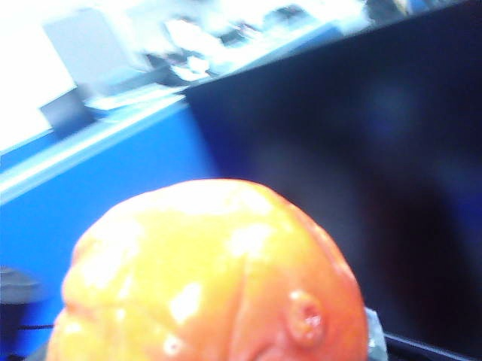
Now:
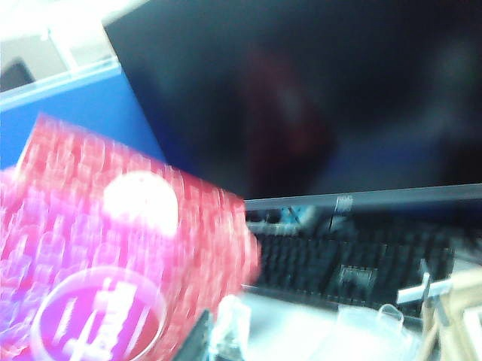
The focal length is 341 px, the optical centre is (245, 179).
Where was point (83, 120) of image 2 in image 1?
[151, 164]
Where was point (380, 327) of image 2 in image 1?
out of view
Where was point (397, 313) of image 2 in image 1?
out of view
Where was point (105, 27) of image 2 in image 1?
[183, 92]
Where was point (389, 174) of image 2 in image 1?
out of view
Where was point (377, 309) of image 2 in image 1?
out of view
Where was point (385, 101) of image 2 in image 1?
out of view
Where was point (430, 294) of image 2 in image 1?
out of view
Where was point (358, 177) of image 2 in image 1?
out of view
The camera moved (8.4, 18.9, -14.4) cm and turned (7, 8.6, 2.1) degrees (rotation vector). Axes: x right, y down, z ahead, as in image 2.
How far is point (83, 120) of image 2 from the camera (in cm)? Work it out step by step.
In image 1: (151, 164)
Lens distortion: small
Without the rotation = (151, 164) rotated by (-7, -8.6, -2.1) degrees = (93, 211)
Shift in y = 211 − 120 = 91 px
Pixels from centre = 211 − 179 = 32 px
Depth = (focal length × move down − pixels from centre × move ahead) ÷ shift = (341 × 18.9 − 32 × (-14.4)) ÷ 91 = (6444.9 − (-460.8)) ÷ 91 = 6905.7 ÷ 91 = 75.9 cm
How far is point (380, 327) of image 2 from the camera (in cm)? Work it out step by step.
In image 1: out of view, so can't triangulate
Estimated depth ≈ 42.6 cm
